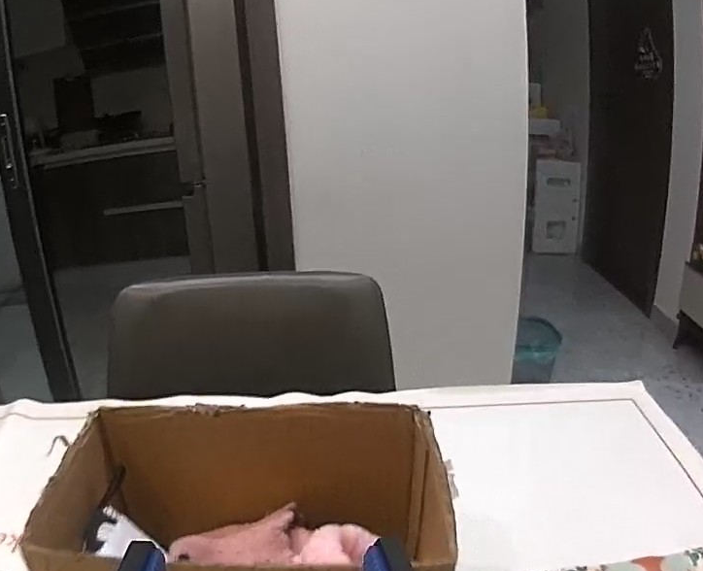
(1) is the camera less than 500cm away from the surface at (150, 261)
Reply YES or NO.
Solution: YES
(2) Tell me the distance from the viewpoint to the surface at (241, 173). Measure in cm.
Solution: 155.6cm
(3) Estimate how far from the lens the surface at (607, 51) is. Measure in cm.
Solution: 309.5cm
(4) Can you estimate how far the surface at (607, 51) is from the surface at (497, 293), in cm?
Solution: 236.1cm
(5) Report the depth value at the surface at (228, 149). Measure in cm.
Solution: 156.0cm
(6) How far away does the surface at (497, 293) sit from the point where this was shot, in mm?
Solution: 1572mm
